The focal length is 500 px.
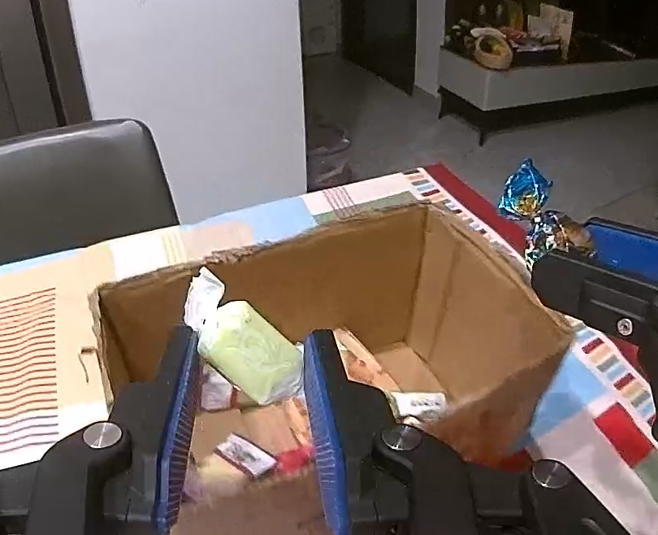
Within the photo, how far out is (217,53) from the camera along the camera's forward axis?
1199 mm

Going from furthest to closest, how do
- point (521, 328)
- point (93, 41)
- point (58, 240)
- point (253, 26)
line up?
point (253, 26) > point (93, 41) > point (58, 240) > point (521, 328)

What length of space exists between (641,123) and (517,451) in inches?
122.36

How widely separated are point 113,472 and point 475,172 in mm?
2199

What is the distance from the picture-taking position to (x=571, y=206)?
193.0cm

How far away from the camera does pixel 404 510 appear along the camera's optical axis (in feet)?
0.243

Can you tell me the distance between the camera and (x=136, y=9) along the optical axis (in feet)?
3.401

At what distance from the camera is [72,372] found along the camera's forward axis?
40.2 cm

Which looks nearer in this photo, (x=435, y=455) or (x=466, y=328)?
(x=435, y=455)

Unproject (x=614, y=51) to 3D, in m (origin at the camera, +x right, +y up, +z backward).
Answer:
(1.812, 1.237, -2.502)

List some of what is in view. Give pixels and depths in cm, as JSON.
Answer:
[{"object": "cardboard box", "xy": [461, 307], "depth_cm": 34.9}, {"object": "pale green wrapped snack", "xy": [249, 352], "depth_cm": 11.6}]

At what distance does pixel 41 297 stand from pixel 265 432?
0.965 ft

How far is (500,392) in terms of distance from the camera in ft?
0.755

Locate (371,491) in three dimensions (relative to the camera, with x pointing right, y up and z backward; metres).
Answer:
(0.008, -0.037, -0.078)

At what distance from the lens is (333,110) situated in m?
2.622

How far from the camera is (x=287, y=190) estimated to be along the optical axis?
5.145 ft

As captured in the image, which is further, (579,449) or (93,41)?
(93,41)

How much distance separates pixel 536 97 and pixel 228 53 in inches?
68.27
